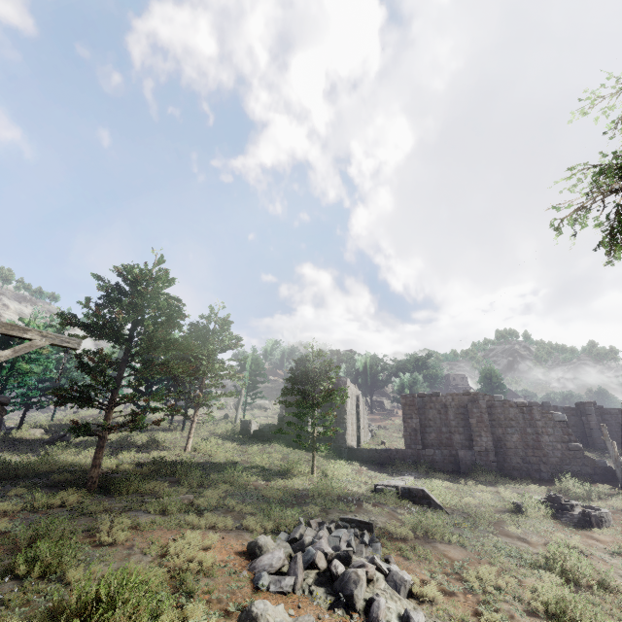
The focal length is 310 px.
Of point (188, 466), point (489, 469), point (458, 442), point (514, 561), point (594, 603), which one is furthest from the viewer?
point (458, 442)

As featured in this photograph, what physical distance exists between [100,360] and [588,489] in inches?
1023

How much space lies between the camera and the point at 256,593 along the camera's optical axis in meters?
6.46

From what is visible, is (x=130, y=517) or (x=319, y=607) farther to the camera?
(x=130, y=517)

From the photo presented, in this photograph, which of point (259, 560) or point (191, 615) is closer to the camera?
point (191, 615)

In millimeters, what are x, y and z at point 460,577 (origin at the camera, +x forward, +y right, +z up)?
(8734, 4190, -7492)

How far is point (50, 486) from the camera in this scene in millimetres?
12805

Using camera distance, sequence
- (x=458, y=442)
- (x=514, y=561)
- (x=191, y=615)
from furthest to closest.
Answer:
1. (x=458, y=442)
2. (x=514, y=561)
3. (x=191, y=615)

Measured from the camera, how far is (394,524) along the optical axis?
37.2ft

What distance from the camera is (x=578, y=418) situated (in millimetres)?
28609

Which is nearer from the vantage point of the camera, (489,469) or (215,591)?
(215,591)

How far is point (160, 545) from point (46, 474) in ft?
33.9

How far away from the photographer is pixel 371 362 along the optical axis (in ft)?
224

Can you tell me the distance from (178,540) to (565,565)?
12533mm

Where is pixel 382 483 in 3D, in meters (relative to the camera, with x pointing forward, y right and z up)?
(16.50, 3.79, -9.15)

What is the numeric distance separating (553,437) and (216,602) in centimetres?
2474

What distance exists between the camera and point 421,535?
11.1 metres

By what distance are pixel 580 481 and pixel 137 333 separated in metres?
27.9

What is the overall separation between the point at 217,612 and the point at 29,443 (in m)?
24.9

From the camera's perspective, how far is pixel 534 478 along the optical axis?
68.8 feet

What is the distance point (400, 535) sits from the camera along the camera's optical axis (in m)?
10.5

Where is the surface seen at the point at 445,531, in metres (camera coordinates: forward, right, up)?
(12.00, 5.19, -8.49)

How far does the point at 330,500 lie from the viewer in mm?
13820
